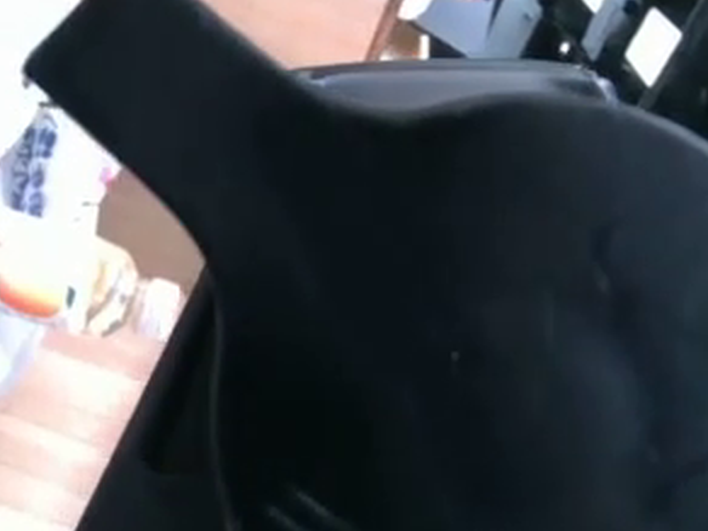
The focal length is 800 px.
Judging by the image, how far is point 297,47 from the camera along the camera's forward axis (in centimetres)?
85.9

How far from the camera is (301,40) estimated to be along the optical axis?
2.803 feet

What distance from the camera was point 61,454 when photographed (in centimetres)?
72.1

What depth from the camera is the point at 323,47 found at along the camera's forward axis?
85.8 centimetres

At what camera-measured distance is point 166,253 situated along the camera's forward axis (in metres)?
0.950

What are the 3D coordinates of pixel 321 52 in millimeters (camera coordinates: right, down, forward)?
(-35, -231, 861)

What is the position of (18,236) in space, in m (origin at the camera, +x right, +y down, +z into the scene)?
(-0.206, -0.018, 0.482)

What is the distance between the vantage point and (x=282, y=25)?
84.9 centimetres

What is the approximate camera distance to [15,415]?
0.735 m

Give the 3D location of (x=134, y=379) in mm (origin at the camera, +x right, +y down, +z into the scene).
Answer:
(-234, 121, 842)

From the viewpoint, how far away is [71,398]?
2.565 ft

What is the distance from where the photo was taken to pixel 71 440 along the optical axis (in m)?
0.739
